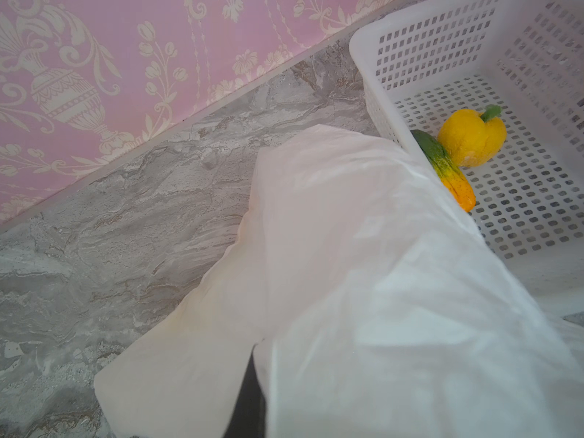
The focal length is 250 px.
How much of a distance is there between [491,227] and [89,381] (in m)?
0.544

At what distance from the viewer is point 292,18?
0.436 metres

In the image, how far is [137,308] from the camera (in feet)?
1.081

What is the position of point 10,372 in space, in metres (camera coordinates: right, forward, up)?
(-0.397, 0.310, -0.203)

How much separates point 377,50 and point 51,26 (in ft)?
1.390

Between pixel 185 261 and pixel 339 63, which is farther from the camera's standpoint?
pixel 339 63

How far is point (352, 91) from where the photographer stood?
17.08 inches

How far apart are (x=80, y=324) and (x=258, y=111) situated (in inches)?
16.53

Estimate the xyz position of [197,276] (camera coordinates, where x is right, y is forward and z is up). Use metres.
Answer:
(-0.136, 0.339, -0.076)

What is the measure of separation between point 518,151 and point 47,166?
0.734 metres

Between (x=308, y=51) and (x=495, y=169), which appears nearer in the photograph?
(x=495, y=169)

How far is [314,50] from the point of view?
0.481m

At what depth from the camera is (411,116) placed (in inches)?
15.68

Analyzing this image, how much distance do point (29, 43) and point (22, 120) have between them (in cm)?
11.2

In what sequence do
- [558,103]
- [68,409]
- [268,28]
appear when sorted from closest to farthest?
[68,409] < [558,103] < [268,28]

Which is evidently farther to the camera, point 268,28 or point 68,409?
point 268,28

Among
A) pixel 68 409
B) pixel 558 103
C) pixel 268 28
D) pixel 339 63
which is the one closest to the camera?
pixel 68 409

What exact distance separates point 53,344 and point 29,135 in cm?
29.8

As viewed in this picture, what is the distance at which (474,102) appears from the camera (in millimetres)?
398

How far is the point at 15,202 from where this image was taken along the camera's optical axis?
40.5 centimetres

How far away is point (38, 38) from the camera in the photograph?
0.273 meters

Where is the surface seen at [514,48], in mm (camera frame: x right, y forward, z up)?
(312, 377, 225)

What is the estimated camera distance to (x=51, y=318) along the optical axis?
33.3cm
